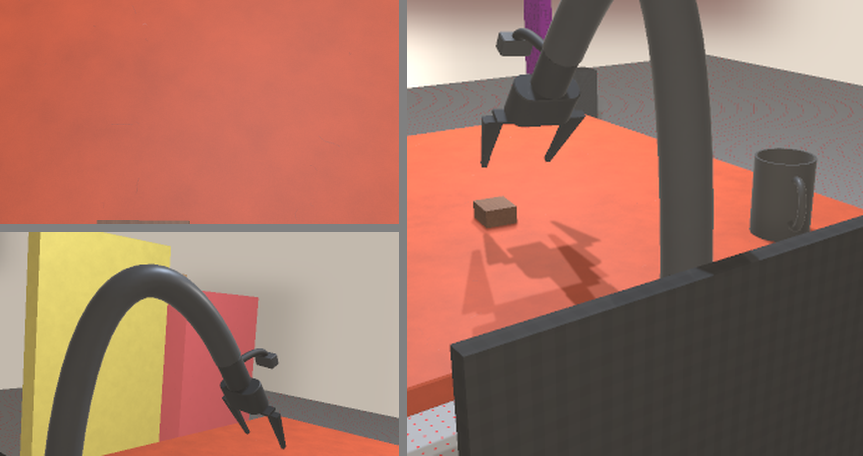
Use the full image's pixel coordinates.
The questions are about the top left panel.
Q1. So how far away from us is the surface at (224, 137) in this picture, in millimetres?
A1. 255

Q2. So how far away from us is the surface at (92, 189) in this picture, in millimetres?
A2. 239

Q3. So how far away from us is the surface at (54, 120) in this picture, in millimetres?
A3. 259

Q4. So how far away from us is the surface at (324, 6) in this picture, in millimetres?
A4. 300

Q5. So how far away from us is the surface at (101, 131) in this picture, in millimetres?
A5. 255

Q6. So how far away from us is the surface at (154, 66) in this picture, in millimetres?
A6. 278

